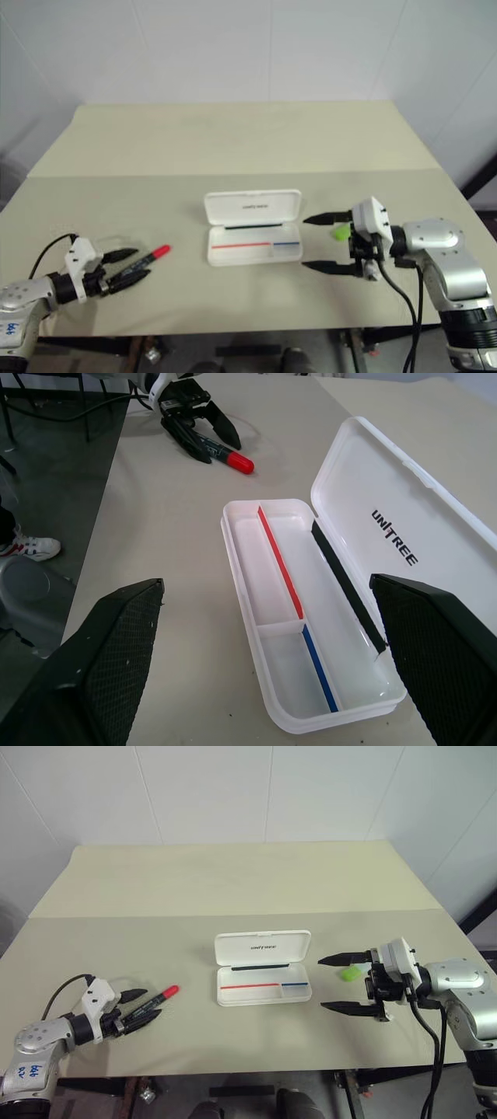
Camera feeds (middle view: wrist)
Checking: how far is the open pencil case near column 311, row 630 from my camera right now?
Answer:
Approx. 20.8 centimeters
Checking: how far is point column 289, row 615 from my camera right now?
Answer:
Approx. 22.4 centimeters
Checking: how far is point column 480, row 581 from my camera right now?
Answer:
Approx. 15.5 centimeters
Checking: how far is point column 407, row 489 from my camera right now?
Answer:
Approx. 19.6 centimeters
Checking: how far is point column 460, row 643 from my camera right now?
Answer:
Approx. 6.2 centimeters
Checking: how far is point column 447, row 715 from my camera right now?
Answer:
Approx. 6.5 centimeters
